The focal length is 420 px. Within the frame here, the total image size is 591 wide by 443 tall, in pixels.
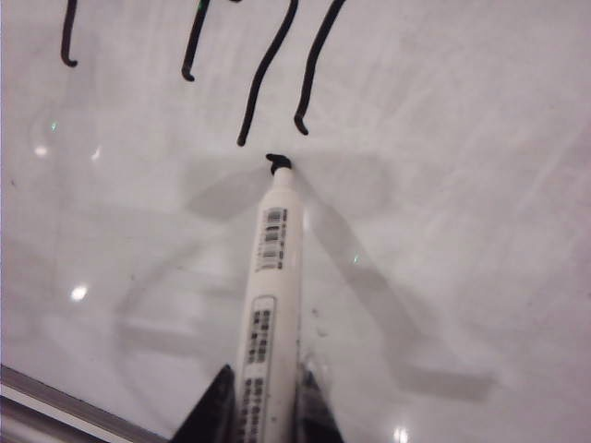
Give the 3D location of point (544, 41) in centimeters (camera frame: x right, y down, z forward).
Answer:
(7.2, -5.3, 12.4)

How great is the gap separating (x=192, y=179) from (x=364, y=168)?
0.07 m

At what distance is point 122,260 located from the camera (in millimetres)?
205

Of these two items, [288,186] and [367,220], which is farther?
[367,220]

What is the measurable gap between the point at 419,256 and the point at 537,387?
0.09 meters

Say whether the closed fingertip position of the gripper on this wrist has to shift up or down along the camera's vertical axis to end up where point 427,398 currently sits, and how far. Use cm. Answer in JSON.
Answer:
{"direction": "down", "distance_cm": 5.3}

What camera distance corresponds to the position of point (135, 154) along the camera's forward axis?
172 mm

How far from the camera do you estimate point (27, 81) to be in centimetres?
16.4

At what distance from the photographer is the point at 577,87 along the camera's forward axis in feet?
0.42

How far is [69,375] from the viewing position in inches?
10.55

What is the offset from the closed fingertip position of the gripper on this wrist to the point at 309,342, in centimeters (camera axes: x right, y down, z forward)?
(1.3, 2.4, 11.4)

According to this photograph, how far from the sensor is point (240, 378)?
0.09m

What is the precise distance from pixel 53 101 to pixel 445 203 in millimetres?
157

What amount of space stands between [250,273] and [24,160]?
13.4cm

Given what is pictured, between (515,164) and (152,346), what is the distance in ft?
0.66

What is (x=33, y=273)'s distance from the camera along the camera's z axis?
0.22 m

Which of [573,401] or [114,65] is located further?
[573,401]

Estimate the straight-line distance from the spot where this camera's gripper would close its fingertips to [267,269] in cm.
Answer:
3.0

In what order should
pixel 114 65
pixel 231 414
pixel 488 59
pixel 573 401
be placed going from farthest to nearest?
pixel 573 401 > pixel 114 65 > pixel 488 59 > pixel 231 414

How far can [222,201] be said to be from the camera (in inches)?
6.92

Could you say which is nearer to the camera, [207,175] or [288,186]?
[288,186]

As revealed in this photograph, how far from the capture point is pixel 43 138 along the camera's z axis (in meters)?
0.18

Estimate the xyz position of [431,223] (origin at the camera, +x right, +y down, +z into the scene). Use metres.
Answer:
(0.050, 0.001, 0.162)

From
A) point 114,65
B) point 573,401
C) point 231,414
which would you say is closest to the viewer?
point 231,414

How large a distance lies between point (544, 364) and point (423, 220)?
0.09 m

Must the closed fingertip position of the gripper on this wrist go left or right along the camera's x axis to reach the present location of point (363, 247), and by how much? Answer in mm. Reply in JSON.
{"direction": "right", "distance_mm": 35}

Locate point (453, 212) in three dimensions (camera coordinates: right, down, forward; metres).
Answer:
(0.057, -0.003, 0.158)
